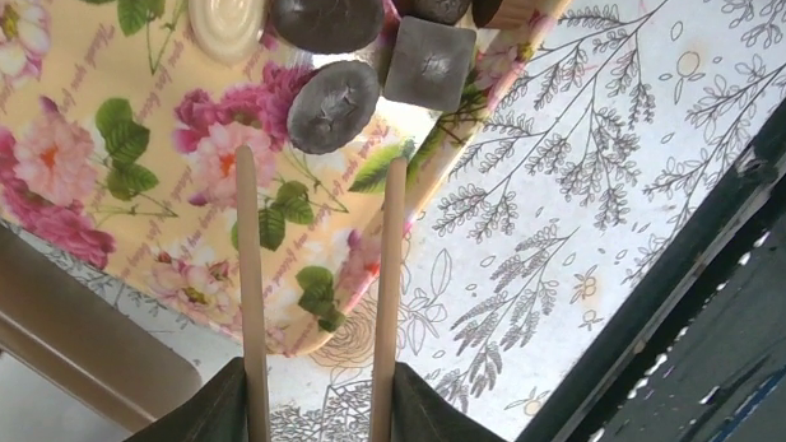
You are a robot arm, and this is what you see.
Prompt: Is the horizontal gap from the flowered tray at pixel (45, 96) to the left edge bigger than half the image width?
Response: no

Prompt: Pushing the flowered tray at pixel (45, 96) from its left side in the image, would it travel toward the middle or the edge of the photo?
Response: the middle

